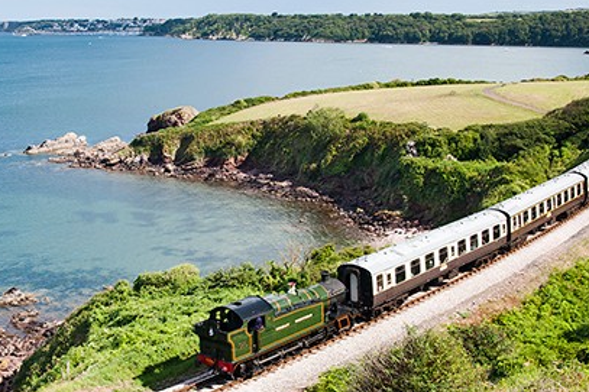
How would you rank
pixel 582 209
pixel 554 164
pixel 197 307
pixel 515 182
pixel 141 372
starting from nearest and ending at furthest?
pixel 141 372
pixel 197 307
pixel 582 209
pixel 515 182
pixel 554 164

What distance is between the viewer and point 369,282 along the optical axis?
2488 centimetres

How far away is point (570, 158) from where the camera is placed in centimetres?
6069

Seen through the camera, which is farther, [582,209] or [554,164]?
[554,164]

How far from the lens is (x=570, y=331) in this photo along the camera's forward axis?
955 inches

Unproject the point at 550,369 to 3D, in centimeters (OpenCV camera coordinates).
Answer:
(666, 452, 1764)

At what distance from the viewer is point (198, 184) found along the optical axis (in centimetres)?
7414

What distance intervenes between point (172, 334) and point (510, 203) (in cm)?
1761

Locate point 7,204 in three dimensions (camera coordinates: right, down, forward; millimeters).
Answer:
(-26972, 837, 64408)

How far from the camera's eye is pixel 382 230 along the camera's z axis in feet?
182

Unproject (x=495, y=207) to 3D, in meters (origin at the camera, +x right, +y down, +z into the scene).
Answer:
(9.67, 0.57, 32.86)

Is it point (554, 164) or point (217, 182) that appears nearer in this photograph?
point (554, 164)

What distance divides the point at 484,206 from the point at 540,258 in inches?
523

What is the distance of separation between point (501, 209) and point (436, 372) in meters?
17.7

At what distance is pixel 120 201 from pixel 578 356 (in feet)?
171

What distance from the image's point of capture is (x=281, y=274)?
107 ft

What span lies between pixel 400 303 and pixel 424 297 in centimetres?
126

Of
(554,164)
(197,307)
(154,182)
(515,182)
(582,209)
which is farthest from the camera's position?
(154,182)

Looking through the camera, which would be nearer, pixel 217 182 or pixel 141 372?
pixel 141 372

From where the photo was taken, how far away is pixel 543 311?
86.6 feet

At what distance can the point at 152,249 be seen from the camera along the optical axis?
52353 mm

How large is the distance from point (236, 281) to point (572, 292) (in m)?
15.0

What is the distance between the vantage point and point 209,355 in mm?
21662
